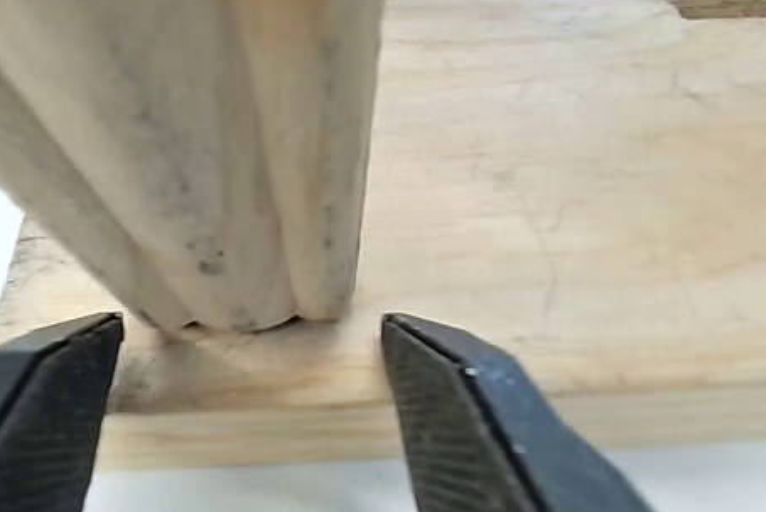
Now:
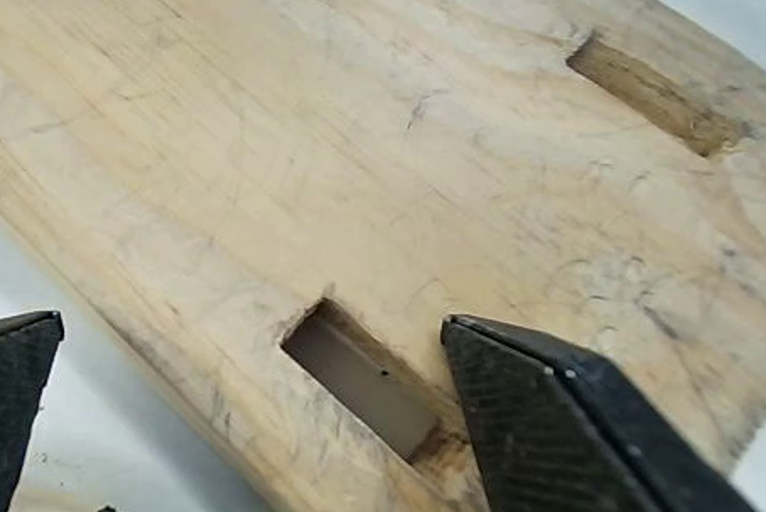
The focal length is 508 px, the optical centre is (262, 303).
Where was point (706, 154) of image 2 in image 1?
out of view
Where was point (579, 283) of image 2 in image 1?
out of view
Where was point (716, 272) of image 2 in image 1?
out of view
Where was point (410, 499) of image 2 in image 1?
out of view
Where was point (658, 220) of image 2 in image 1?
out of view
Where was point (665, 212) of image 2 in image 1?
out of view
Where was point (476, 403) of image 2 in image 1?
on the gripper
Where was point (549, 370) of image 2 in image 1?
on the gripper
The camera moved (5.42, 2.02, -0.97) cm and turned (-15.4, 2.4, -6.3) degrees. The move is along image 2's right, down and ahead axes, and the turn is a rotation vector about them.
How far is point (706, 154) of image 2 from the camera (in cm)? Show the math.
In image 1: out of view, so can't triangulate
Estimated depth ~ 11.3 cm
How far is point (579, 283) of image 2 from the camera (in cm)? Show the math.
In image 1: out of view, so can't triangulate
Estimated depth ~ 10.0 cm
